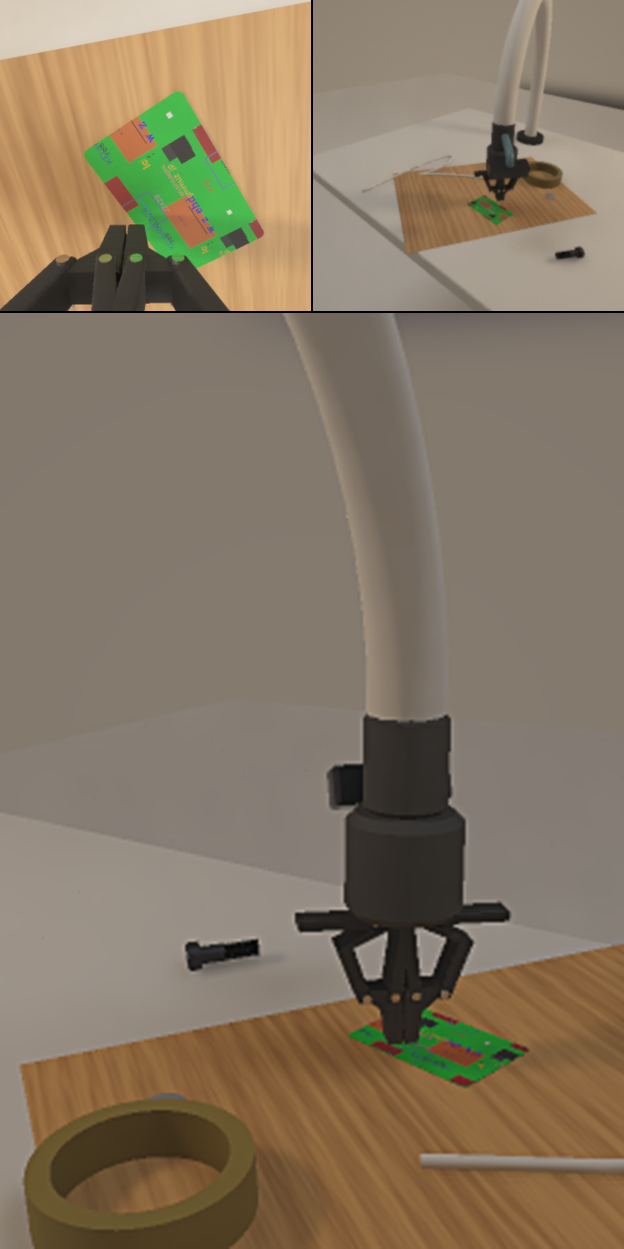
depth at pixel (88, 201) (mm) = 132
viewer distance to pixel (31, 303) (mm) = 75
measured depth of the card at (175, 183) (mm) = 127
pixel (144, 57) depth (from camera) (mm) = 112
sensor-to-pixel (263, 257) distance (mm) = 139
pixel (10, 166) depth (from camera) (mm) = 128
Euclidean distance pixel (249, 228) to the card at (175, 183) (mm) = 46
